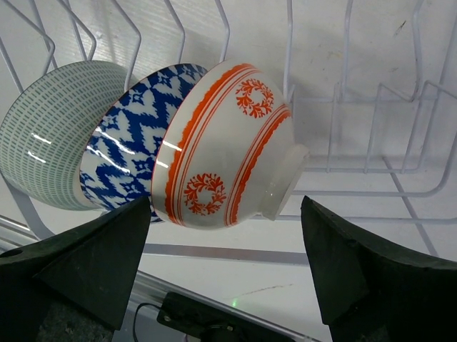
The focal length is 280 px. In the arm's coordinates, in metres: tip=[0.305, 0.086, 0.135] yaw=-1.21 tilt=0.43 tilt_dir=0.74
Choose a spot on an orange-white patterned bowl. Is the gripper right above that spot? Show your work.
Orange-white patterned bowl: at (229, 162)
Going straight down, the gripper lands at: (224, 204)
Offset right in the picture ≈ 0.003 m
Offset up in the picture ≈ 0.026 m
Picture right, in the arm's axes = (cos(yaw), sin(yaw)) = (cos(-1.21), sin(-1.21)) = (0.353, -0.936)
Picture up, in the arm's axes = (-sin(yaw), cos(yaw)) = (0.936, 0.353)
Move = offset right × picture right + offset up × picture up = 0.003 × (0.353, -0.936) + 0.026 × (0.936, 0.353) = (0.025, 0.006) m
New position = tip + move = (0.305, 0.086) + (0.025, 0.006) = (0.330, 0.092) m
Length of the move = √(0.025² + 0.006²) = 0.026 m
Lined up (within 0.02 m)? 0.026 ≥ 0.02, so no
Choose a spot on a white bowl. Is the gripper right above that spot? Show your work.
White bowl: at (48, 126)
Going straight down, the gripper lands at: (224, 204)
Offset right in the picture ≈ -0.099 m
Offset up in the picture ≈ 0.036 m
Picture right, in the arm's axes = (cos(yaw), sin(yaw)) = (cos(-1.21), sin(-1.21)) = (0.353, -0.936)
Picture up, in the arm's axes = (-sin(yaw), cos(yaw)) = (0.936, 0.353)
Move = offset right × picture right + offset up × picture up = -0.099 × (0.353, -0.936) + 0.036 × (0.936, 0.353) = (-0.001, 0.105) m
New position = tip + move = (0.305, 0.086) + (-0.001, 0.105) = (0.304, 0.191) m
Length of the move = √((-0.001)² + 0.105²) = 0.105 m
Lined up (within 0.02 m)? 0.105 ≥ 0.02, so no
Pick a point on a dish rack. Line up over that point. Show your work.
Dish rack: at (429, 92)
Going straight down, the gripper lands at: (224, 204)
Offset right in the picture ≈ 0.139 m
Offset up in the picture ≈ 0.037 m
Picture right, in the arm's axes = (cos(yaw), sin(yaw)) = (cos(-1.21), sin(-1.21)) = (0.353, -0.936)
Picture up, in the arm's axes = (-sin(yaw), cos(yaw)) = (0.936, 0.353)
Move = offset right × picture right + offset up × picture up = 0.139 × (0.353, -0.936) + 0.037 × (0.936, 0.353) = (0.084, -0.117) m
New position = tip + move = (0.305, 0.086) + (0.084, -0.117) = (0.389, -0.031) m
Length of the move = √(0.084² + (-0.117)²) = 0.144 m
Already lined up (within 0.02 m)? 0.144 ≥ 0.02, so no
